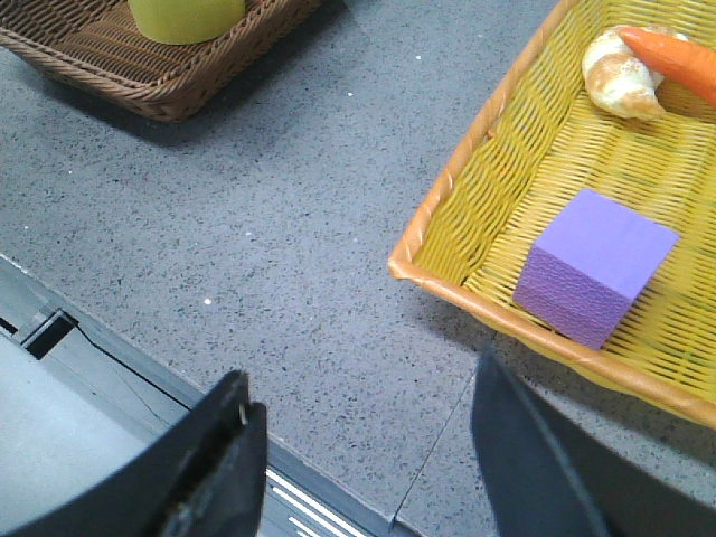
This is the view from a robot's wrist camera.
The point at 248,102 is how far from the point at 559,83?
(a) 14 cm (b) 27 cm
b
The point at 320,332 is how far from the point at 442,207?
(a) 11 cm (b) 7 cm
a
The point at 391,141 is how far from the point at 91,47?
(a) 56 cm (b) 31 cm
b
From where this photo was taken, how far away is the point at 91,47?
(a) 32 cm (b) 91 cm (c) 54 cm
c
